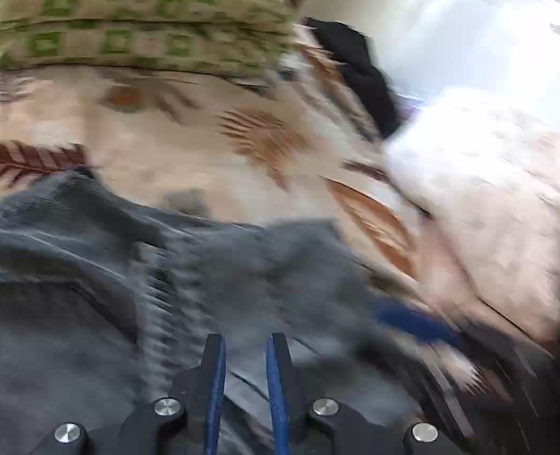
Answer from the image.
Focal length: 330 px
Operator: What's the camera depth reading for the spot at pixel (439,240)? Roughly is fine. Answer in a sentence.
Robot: I'd estimate 44 centimetres.
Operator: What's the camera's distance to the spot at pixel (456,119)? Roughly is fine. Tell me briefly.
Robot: About 45 centimetres from the camera.
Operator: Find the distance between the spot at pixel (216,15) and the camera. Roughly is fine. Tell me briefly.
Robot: Close to 39 centimetres.
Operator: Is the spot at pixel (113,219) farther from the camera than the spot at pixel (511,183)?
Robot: No.
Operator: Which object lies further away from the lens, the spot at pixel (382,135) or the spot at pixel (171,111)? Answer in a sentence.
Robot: The spot at pixel (382,135), it's more distant.
